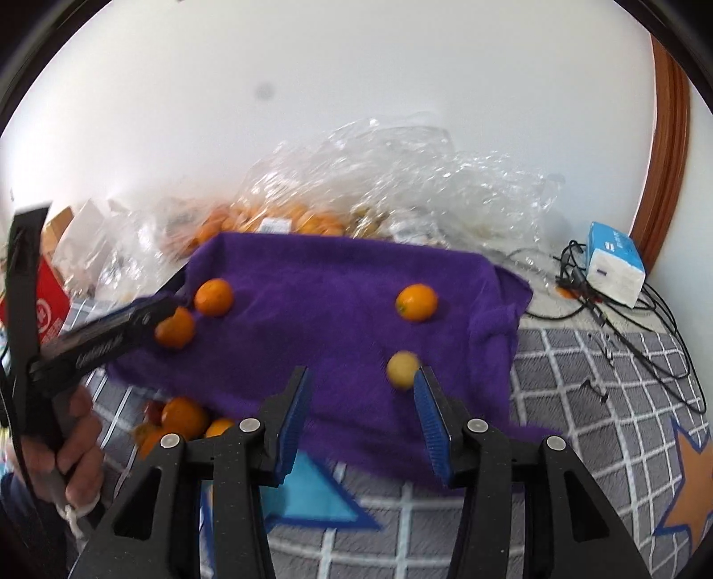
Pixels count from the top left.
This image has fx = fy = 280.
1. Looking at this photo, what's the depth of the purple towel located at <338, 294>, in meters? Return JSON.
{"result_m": 0.268}
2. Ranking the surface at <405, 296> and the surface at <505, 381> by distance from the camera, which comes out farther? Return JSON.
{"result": "surface at <405, 296>"}
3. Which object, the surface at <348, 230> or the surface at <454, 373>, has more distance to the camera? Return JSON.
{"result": "surface at <348, 230>"}
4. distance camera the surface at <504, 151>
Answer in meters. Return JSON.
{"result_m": 0.315}
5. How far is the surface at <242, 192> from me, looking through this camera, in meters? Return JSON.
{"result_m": 0.354}
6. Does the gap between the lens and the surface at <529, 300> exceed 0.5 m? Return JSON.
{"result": false}
